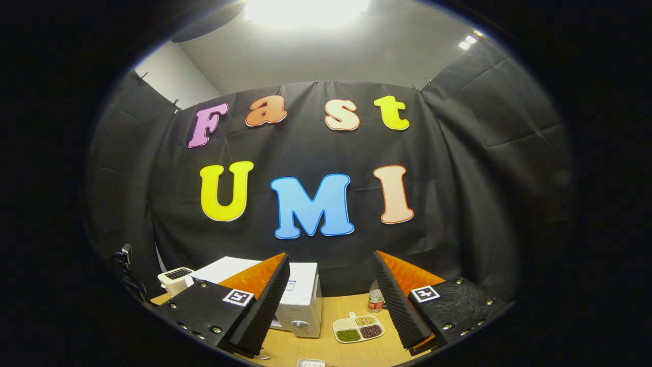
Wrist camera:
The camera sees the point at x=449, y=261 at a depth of 57.9 centimetres.
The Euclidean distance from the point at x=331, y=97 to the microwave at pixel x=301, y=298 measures 97.5 centimetres.
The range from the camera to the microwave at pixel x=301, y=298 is 30.0 centimetres.
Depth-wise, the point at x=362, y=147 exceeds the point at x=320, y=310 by 33.3 centimetres.
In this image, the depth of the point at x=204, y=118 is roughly 66.8 centimetres.
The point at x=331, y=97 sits 76.1 centimetres from the camera.
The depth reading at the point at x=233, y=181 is 64.9 centimetres.
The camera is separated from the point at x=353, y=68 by 145.8 centimetres.
